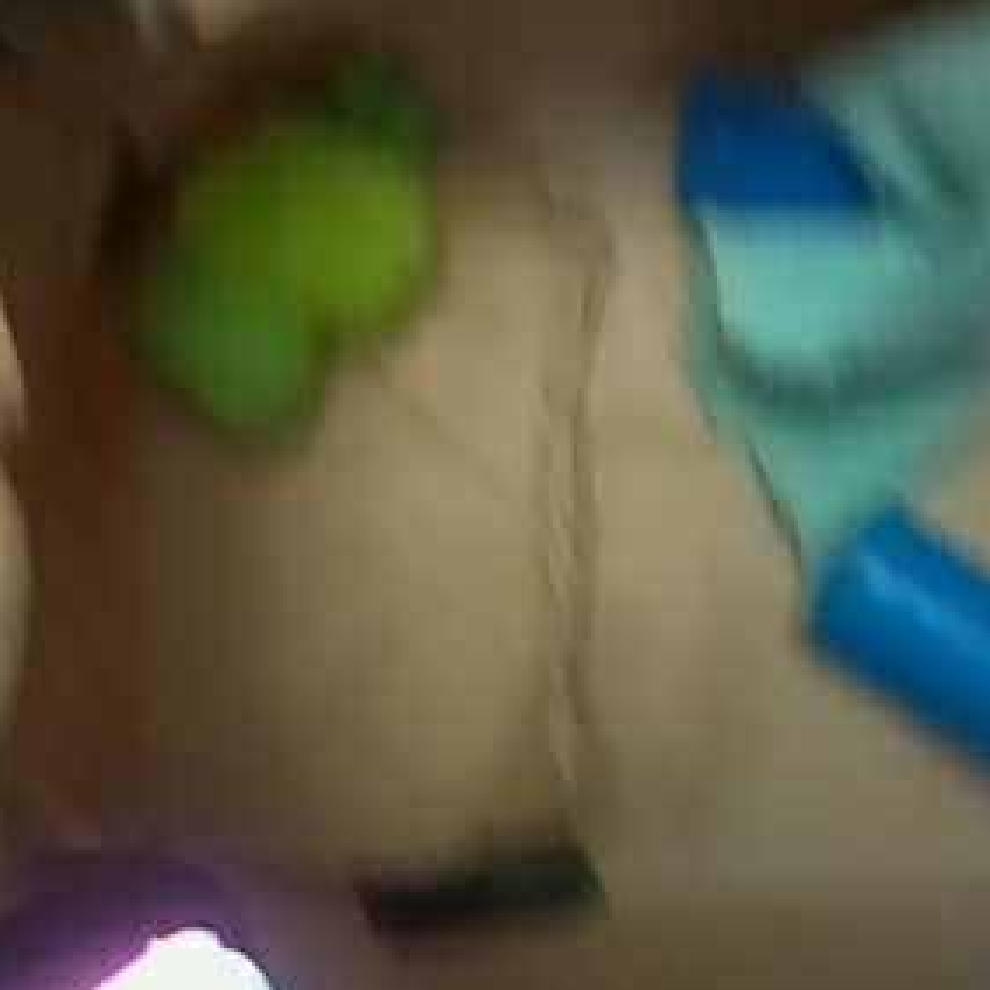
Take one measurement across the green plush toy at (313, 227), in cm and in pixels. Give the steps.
True size ≈ 7.7 cm
Opposite edges: (166, 375), (426, 115)
Size in pixels = sqrt((426 - 166)^2 + (375 - 115)^2) = 368 px
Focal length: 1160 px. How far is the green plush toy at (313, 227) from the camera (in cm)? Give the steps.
Depth = focal length * true size / size in pixels = 1160 * 7.7 / 368 = 24.3 cm
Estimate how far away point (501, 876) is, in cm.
25.0
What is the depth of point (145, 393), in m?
0.254
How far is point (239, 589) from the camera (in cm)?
25.5
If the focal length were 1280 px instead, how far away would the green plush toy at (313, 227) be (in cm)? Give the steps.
Depth = focal length * true size / size in pixels = 1280 * 7.7 / 368 = 26.8 cm
